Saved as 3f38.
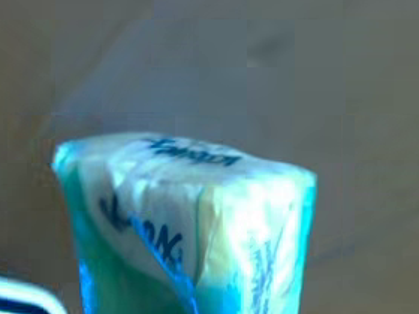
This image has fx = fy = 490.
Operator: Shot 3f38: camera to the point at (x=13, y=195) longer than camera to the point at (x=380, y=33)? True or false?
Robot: True.
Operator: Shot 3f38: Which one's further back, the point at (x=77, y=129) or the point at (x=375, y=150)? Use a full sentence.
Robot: Of the two, the point at (x=77, y=129) and the point at (x=375, y=150), the farther is the point at (x=77, y=129).
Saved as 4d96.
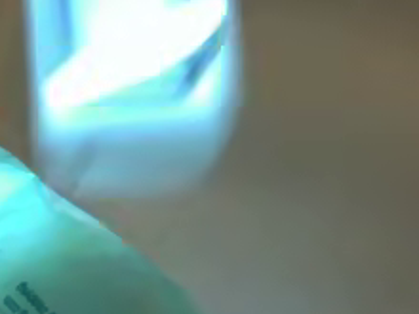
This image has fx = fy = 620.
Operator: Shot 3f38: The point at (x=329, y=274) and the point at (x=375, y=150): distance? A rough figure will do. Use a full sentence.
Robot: The estimated distance from the point at (x=375, y=150) to the point at (x=329, y=274) is 74 millimetres.
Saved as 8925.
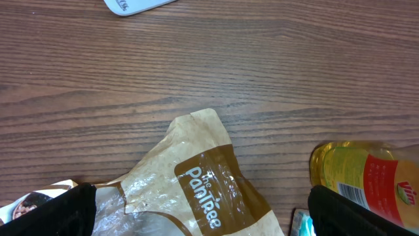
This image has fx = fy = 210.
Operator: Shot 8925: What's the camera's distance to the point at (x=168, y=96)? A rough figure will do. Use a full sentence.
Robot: The depth of the point at (x=168, y=96) is 233 millimetres.
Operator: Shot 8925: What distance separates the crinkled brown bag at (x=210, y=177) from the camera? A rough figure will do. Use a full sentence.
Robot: The crinkled brown bag at (x=210, y=177) has a depth from the camera of 179 millimetres.
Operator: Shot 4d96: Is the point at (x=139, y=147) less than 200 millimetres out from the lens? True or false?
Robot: False.
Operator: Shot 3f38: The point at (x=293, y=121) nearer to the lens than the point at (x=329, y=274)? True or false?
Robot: True.
